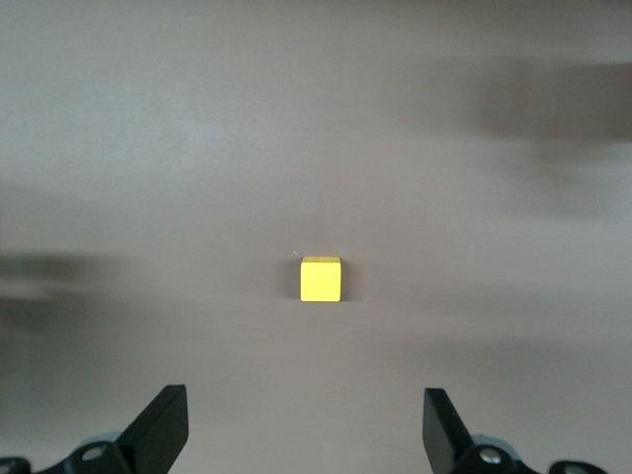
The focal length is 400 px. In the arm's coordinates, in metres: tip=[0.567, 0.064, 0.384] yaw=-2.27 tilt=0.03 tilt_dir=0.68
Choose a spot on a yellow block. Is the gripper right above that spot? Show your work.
Yellow block: at (320, 271)
Going straight down, the gripper lands at: (333, 269)
Gap right in the image ≈ -0.017 m
Gap up in the image ≈ -0.002 m
Image right, in the arm's axes = (cos(yaw), sin(yaw)) = (cos(-2.27), sin(-2.27)) = (-0.644, -0.765)
Image up, in the arm's axes = (-sin(yaw), cos(yaw)) = (0.765, -0.644)
Move = gap right × image right + gap up × image up = -0.017 × (-0.644, -0.765) + (-0.002) × (0.765, -0.644) = (0.009, 0.014) m
Target = tip + move = (0.567, 0.064) + (0.009, 0.014) = (0.576, 0.078) m
Length of the move = √(0.009² + 0.014²) = 0.017 m
Lined up (within 0.02 m)? 0.017 < 0.02, so yes
